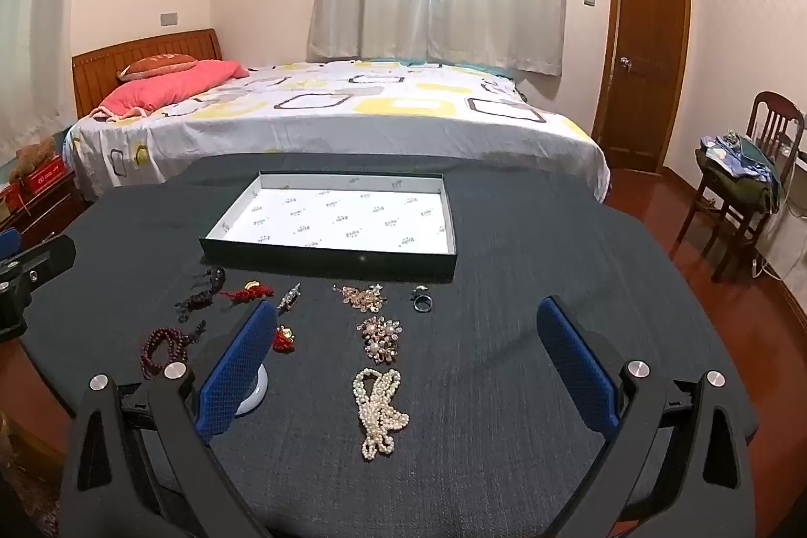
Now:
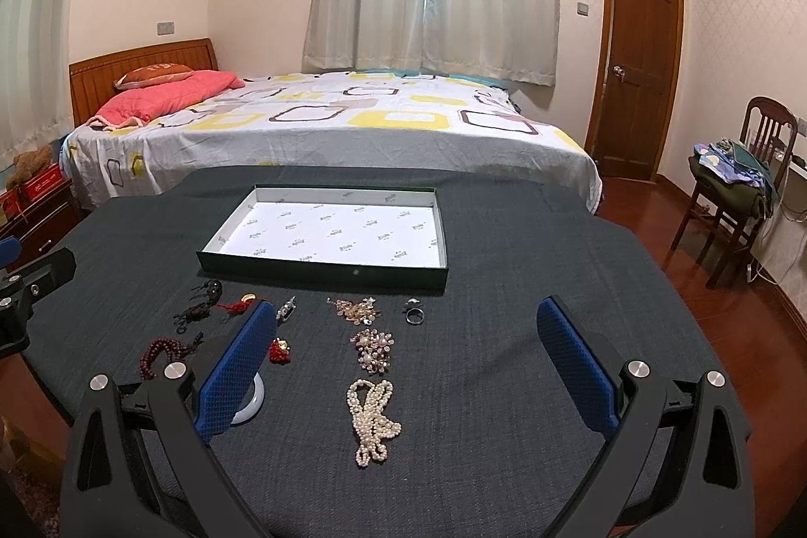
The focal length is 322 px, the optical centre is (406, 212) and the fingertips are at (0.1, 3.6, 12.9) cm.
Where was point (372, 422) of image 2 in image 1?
[378, 413]
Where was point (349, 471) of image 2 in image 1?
[354, 464]
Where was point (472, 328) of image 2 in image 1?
[481, 315]
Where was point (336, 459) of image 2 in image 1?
[340, 452]
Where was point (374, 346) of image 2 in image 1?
[382, 334]
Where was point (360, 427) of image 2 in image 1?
[367, 418]
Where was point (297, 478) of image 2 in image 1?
[299, 471]
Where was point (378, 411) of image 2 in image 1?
[385, 402]
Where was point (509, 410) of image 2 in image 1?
[518, 399]
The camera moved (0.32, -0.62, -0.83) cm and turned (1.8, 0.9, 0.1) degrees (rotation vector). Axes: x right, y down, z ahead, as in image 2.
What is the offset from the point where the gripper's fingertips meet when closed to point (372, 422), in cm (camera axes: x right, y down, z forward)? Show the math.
In image 1: (378, 413)
Lens distortion: too large to triangulate
Depth by eye ≈ 22.4 cm
Right of the camera ≈ -2.8 cm
Down from the camera ≈ 17.4 cm
From the fingertips = (right, down, depth) - fingertips = (-2.8, 17.4, 22.4) - (0.1, 3.6, 12.9) = (-2.9, 13.8, 9.5) cm
Between the fingers? no
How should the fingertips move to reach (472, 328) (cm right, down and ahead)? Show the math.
In image 1: (481, 315)
Lens distortion: small
Without the rotation = (481, 315) rotated by (-1.8, -0.9, -0.1) degrees = (477, 326)
Shift in x = 477 - 472 = 5 px, too small to triangulate
Depth by eye ≈ 32.7 cm
Right of the camera ≈ 7.2 cm
Down from the camera ≈ 12.6 cm
From the fingertips = (right, down, depth) - fingertips = (7.2, 12.6, 32.7) - (0.1, 3.6, 12.9) = (7.1, 9.0, 19.8) cm
Between the fingers? no
